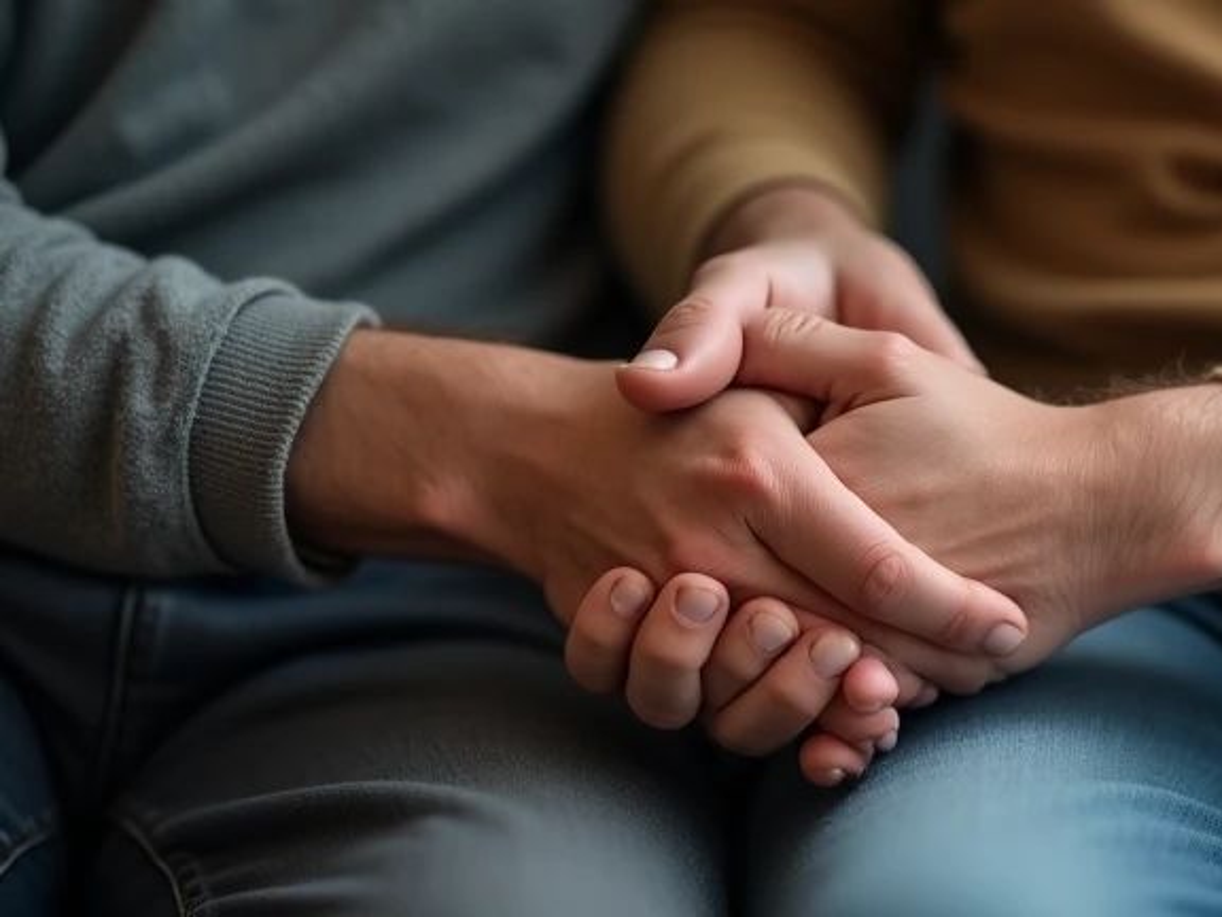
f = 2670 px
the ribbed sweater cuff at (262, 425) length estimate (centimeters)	8.3
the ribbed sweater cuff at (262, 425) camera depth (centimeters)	80.1
